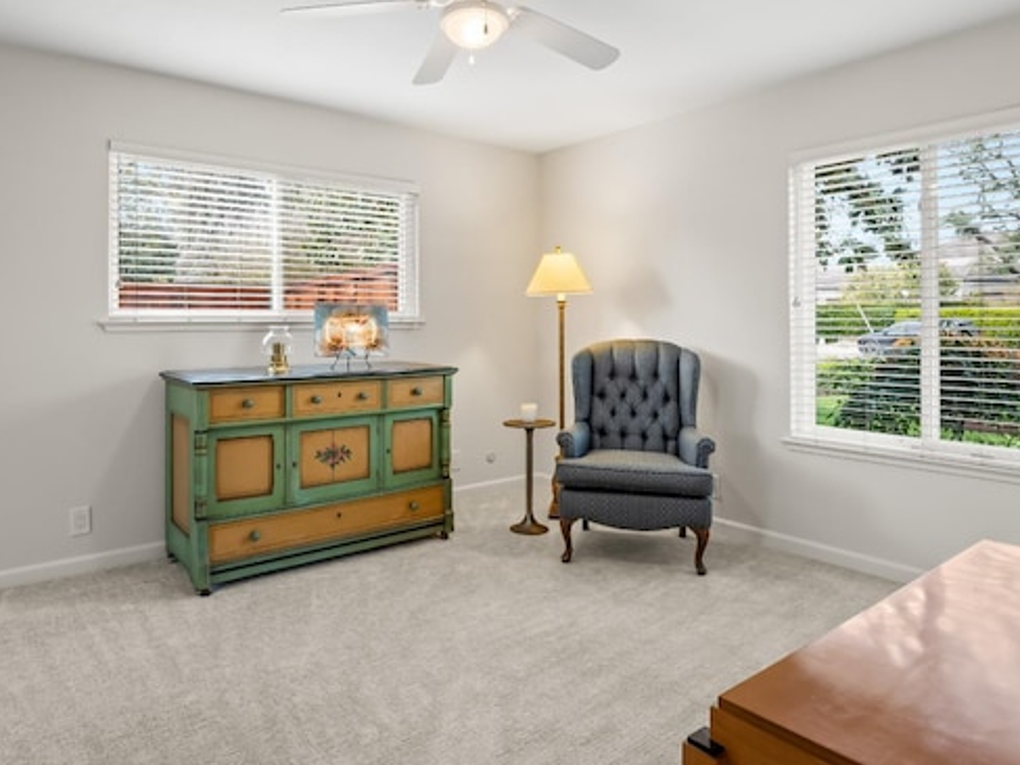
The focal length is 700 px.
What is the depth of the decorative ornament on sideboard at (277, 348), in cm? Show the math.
Edges: (276, 326), (278, 376)
True size: about 25.6 cm
Apparent size = sqrt((278 - 276)^2 + (376 - 326)^2) = 50 px
Distance = focal length * true size / apparent size = 700 * 25.6 / 50 = 358.4 cm
